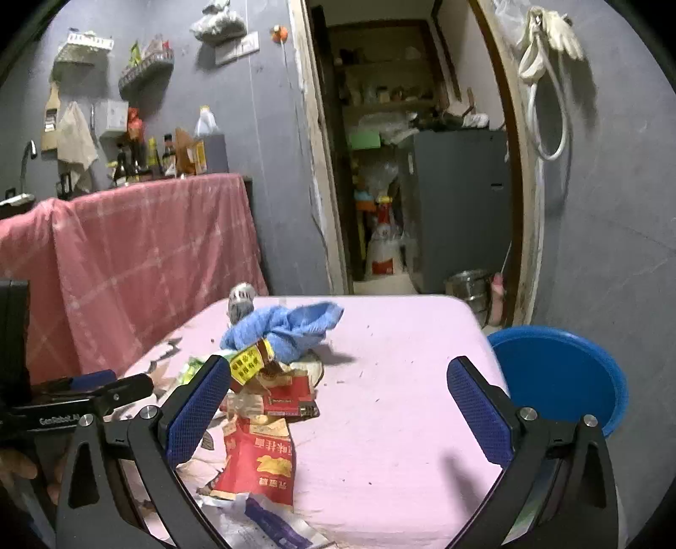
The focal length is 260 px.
how much deeper in the frame is pixel x=394, y=174 than pixel x=488, y=467
Use inches.

64.8

How much is the distance from pixel x=394, y=174 to pixel x=203, y=164 in inches?

58.4

Depth estimate for pixel x=203, y=164, please. Use inches.

23.7

